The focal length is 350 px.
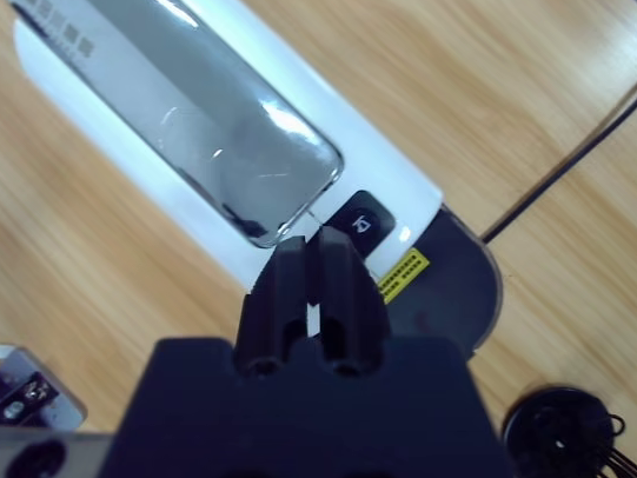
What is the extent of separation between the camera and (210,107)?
0.139m

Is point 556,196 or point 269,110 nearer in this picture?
point 269,110

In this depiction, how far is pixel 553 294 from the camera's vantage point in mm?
349

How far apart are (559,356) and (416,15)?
0.364 metres

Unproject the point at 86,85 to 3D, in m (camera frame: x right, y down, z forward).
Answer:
(-0.097, -0.064, 0.144)

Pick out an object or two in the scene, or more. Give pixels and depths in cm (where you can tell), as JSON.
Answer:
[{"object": "black button", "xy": [360, 223], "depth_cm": 13.5}, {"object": "dark cable", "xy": [568, 161]}, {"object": "white coffee machine", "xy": [214, 157], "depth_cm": 14.0}]

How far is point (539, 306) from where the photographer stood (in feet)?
1.149

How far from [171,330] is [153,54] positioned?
296 millimetres

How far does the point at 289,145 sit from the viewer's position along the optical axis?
138mm

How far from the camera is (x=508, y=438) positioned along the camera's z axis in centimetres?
34.6

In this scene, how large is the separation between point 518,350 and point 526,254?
0.096m

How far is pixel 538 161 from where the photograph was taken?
348 mm

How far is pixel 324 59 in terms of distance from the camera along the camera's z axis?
0.356 meters

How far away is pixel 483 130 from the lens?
1.149 ft

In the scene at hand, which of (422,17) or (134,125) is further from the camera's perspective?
(422,17)

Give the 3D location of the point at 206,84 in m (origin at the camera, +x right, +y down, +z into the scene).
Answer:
(-0.044, -0.061, 0.139)

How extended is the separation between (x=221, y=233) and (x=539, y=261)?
1.079 ft

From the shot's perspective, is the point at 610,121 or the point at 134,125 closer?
the point at 134,125
